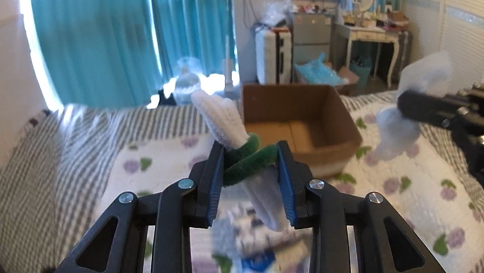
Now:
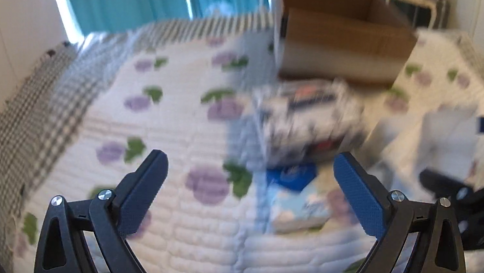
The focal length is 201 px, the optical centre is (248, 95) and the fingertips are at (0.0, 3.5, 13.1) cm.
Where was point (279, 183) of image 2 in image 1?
[250, 268]
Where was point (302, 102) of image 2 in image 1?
[261, 219]
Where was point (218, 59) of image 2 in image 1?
[194, 162]
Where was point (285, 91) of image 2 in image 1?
[249, 210]
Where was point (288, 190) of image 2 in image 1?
[256, 272]
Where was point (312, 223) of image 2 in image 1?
out of view
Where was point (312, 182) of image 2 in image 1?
[270, 264]
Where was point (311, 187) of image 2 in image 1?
[270, 268]
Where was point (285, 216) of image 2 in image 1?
out of view
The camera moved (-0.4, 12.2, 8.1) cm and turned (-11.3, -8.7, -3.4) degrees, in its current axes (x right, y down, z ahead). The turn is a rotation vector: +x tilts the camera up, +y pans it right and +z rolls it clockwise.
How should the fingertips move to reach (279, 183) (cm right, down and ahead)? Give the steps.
Same point in image 1: (250, 268)
Lens distortion: too large to triangulate
Depth by eye ≈ 17.1 cm
Right of the camera ≈ 2.8 cm
Down from the camera ≈ 8.1 cm
From the fingertips = (right, down, depth) - fingertips = (2.8, 8.1, 17.1) - (0.0, 3.5, 13.1) = (2.8, 4.6, 4.0) cm
Is that point where the fingertips would close? no
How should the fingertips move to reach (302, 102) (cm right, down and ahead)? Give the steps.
Same point in image 1: (261, 219)
Lens distortion: too large to triangulate
Depth by eye ≈ 19.6 cm
Right of the camera = (x - centre x) · depth / focal length = (302 - 248) · 19.6 / 201 = 5.3 cm
Down from the camera = (y - centre y) · depth / focal length = (102 - 95) · 19.6 / 201 = 0.7 cm
From the fingertips = (right, down, depth) - fingertips = (5.3, 0.7, 19.6) - (0.0, 3.5, 13.1) = (5.3, -2.8, 6.5) cm
Is that point where the fingertips would close? no
